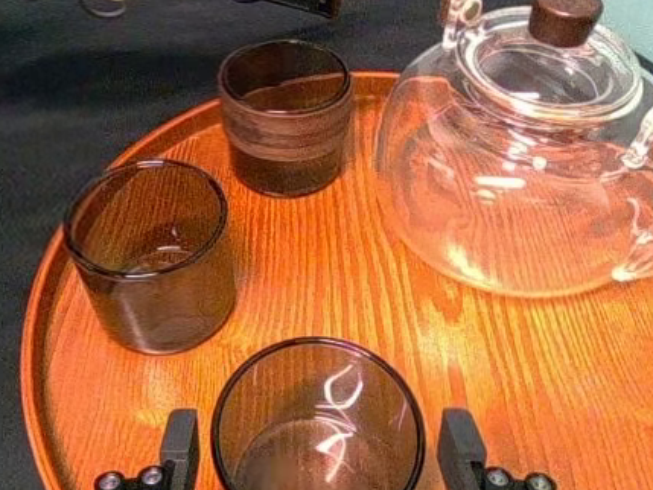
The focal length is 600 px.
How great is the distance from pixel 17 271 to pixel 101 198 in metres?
0.076

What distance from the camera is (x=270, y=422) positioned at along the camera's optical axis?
0.209 meters

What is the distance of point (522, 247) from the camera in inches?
10.36

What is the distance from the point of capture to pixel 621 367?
0.267 m

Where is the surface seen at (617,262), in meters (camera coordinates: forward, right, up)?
(0.263, 0.125, -0.008)

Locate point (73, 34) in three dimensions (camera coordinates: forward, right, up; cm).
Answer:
(44.7, -19.3, 16.1)

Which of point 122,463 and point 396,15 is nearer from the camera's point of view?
point 122,463

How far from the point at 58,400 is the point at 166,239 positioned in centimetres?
9.1

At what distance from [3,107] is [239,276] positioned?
22.0 cm

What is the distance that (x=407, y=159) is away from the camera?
0.280 meters

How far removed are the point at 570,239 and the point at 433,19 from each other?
0.274 meters

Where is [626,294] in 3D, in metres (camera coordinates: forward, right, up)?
(0.293, 0.143, -0.024)

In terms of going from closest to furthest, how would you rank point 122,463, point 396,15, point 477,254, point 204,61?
point 122,463, point 477,254, point 204,61, point 396,15

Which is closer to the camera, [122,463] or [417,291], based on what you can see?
[122,463]

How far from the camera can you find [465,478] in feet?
0.517

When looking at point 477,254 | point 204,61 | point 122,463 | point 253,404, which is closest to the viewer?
point 253,404

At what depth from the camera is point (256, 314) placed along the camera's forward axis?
28.1 centimetres

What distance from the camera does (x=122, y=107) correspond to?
0.388 m

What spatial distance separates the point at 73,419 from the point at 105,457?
2.3cm

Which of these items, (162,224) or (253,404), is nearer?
(253,404)

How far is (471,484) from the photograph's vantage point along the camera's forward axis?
0.511 ft

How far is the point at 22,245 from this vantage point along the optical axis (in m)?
0.308

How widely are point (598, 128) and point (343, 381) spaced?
144mm
